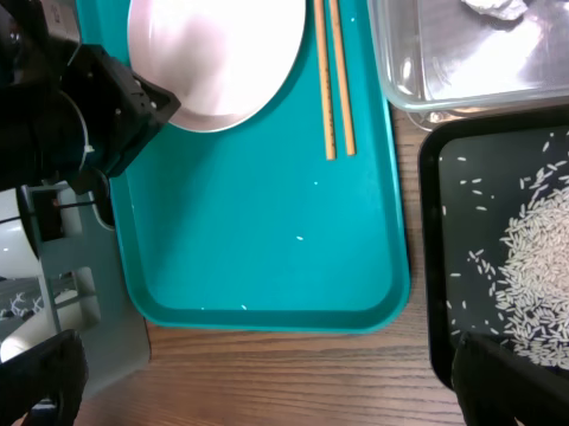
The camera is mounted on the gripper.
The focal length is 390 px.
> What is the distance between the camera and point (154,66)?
14.7 in
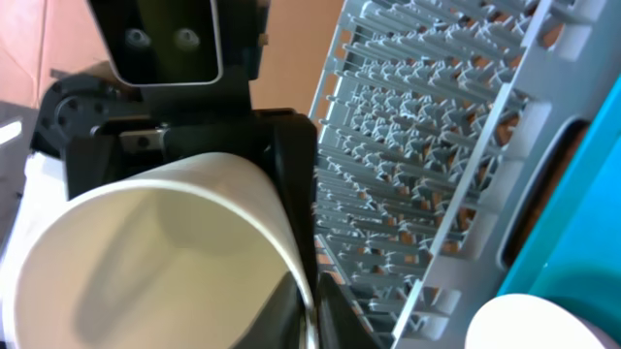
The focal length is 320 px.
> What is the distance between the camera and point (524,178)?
11.0 in
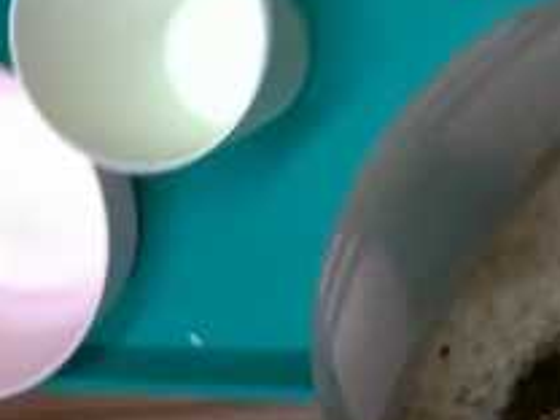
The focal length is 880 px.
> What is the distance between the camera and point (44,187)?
13.9 in
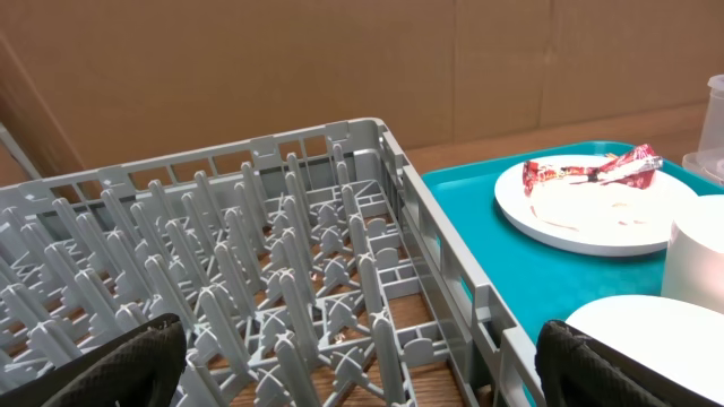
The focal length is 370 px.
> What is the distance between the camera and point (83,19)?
19.7 in
